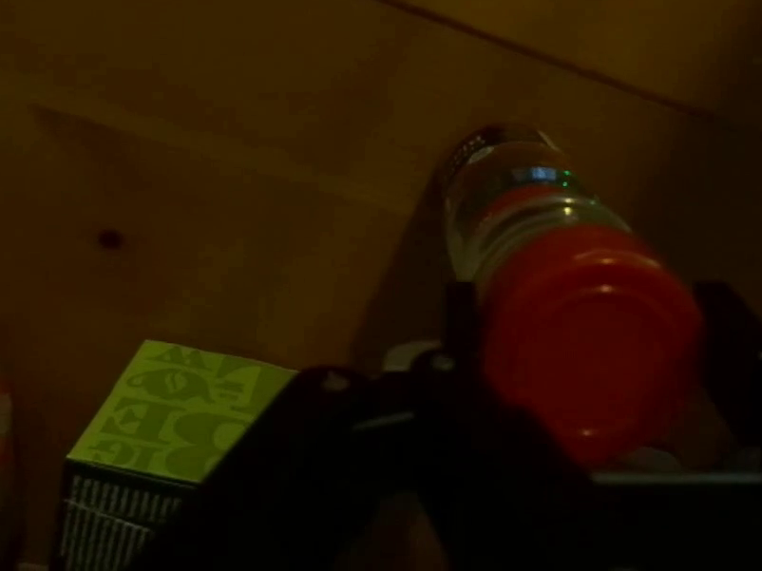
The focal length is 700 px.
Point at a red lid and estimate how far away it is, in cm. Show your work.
Pixel: (593, 317)
Edge pixels: (510, 257), (674, 421)
Size in pixels = sqrt((674 - 510)^2 + (421 - 257)^2) = 232 px
Physical size ≈ 5.2 cm
Depth = focal length * physical size / size in pixels = 700 * 5.2 / 232 = 15.7 cm
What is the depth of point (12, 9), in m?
0.252
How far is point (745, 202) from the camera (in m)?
0.302
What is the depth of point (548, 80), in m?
0.277
